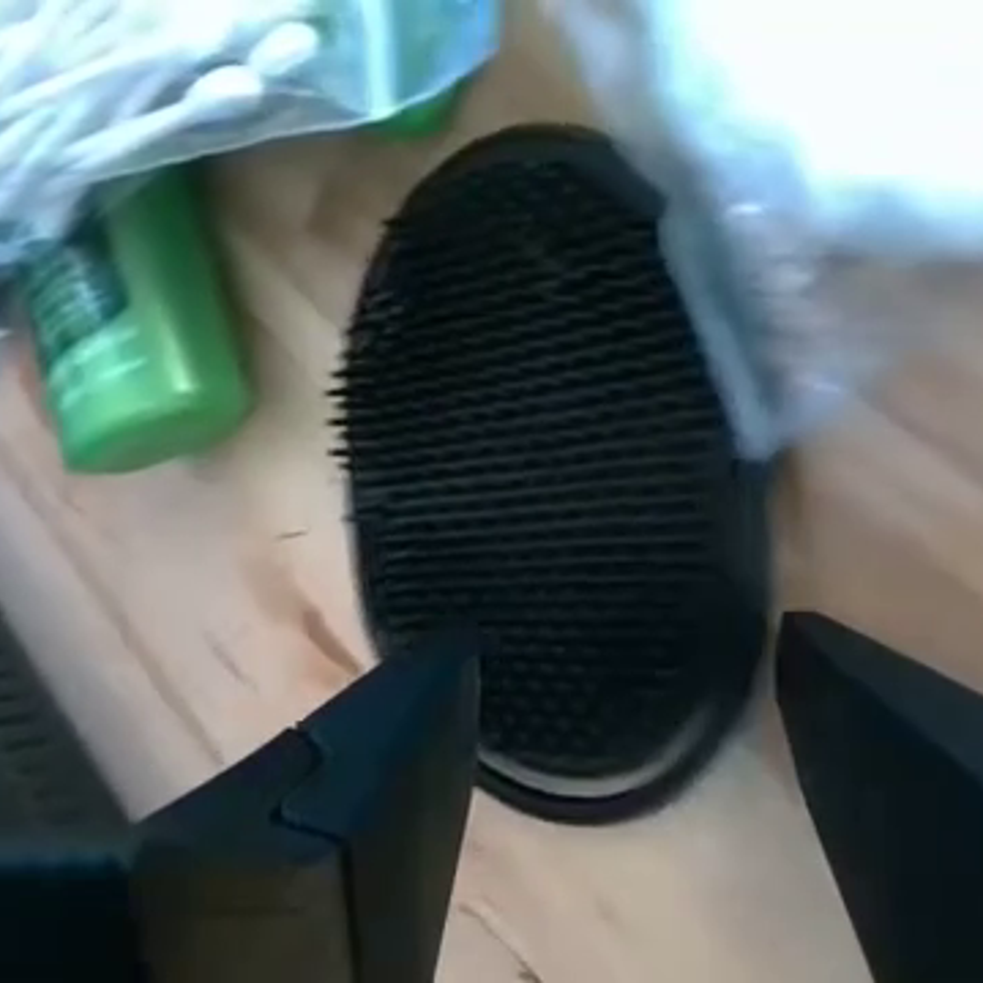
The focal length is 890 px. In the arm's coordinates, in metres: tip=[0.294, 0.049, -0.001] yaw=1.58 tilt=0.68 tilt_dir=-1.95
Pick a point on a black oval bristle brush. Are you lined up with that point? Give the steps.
Black oval bristle brush: at (544, 465)
Where the gripper would land, going straight down: (666, 634)
Error right in the picture ≈ -0.018 m
Error up in the picture ≈ 0.020 m
Picture right, in the arm's axes = (cos(yaw), sin(yaw)) = (cos(1.58), sin(1.58)) = (-0.009, 1.000)
Picture up, in the arm's axes = (-sin(yaw), cos(yaw)) = (-1.000, -0.009)
Move = error right · picture right + error up · picture up = -0.018 · (-0.009, 1.000) + 0.020 · (-1.000, -0.009) = (-0.020, -0.018) m
Target = tip + move = (0.294, 0.049) + (-0.020, -0.018) = (0.274, 0.031) m
Distance to move = √((-0.020)² + (-0.018)²) = 0.027 m
Lined up (within 0.02 m)? 0.027 ≥ 0.02, so no
